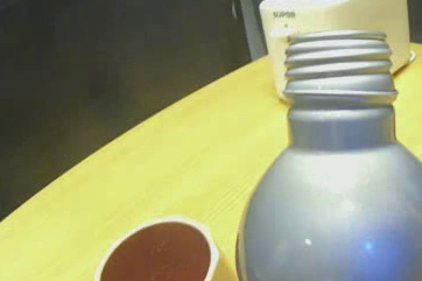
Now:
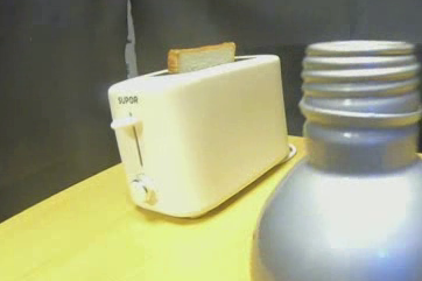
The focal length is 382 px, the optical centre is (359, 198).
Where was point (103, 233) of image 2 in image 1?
[250, 131]
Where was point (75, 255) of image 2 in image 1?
[225, 150]
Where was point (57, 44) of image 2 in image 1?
out of view
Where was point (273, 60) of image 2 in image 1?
out of view
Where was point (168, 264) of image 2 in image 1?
hidden
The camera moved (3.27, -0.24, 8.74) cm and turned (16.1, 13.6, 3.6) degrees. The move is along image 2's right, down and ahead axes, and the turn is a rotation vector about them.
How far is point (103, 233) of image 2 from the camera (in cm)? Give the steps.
In image 1: (250, 131)
Lens distortion: too large to triangulate
Depth ≈ 37.5 cm
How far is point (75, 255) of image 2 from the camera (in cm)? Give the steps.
In image 1: (225, 150)
Lens distortion: too large to triangulate
Depth ≈ 33.8 cm
